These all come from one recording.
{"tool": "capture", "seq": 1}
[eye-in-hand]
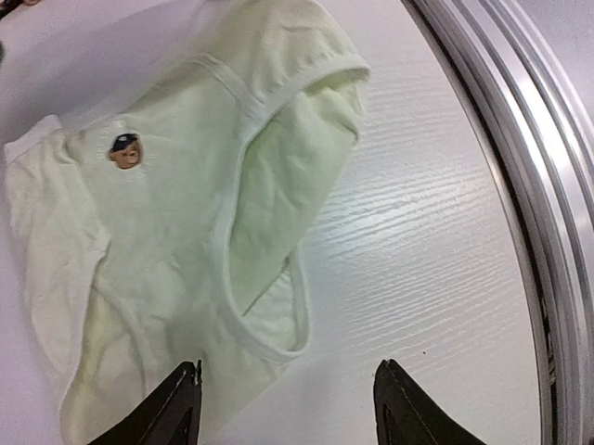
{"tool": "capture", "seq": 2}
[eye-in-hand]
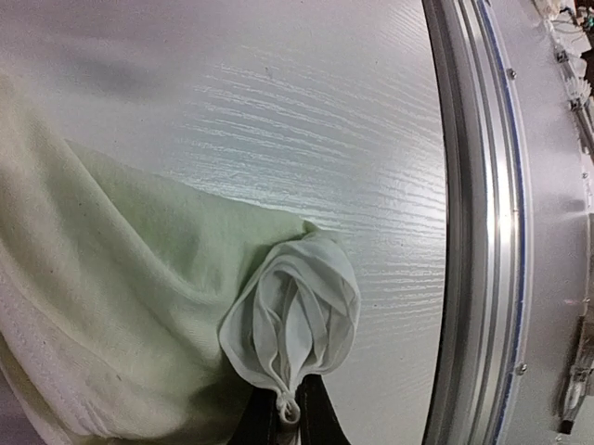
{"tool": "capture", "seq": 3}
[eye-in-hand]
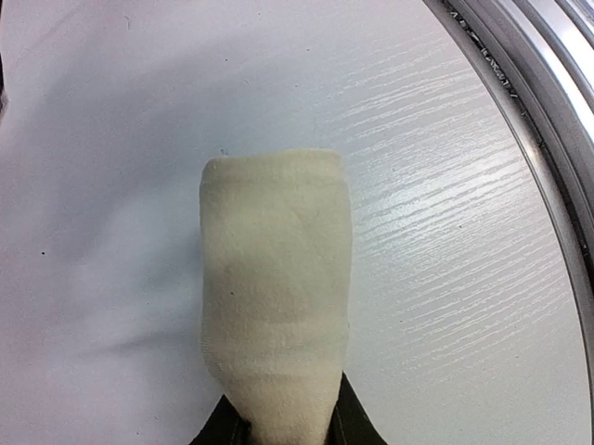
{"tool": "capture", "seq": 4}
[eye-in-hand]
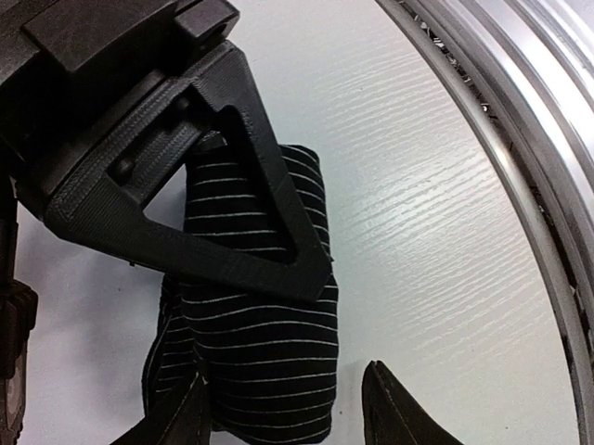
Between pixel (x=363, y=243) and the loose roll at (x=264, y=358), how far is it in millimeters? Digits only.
63
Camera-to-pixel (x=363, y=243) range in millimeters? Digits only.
128
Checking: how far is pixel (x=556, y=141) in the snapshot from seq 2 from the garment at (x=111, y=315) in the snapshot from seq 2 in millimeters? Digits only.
463
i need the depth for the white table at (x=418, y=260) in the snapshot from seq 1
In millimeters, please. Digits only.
156
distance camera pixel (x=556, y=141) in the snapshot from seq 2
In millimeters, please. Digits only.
293
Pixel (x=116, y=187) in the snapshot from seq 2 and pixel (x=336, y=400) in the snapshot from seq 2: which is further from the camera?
pixel (x=336, y=400) in the snapshot from seq 2
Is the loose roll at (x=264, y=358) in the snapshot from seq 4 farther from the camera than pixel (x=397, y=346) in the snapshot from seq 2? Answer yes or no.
no
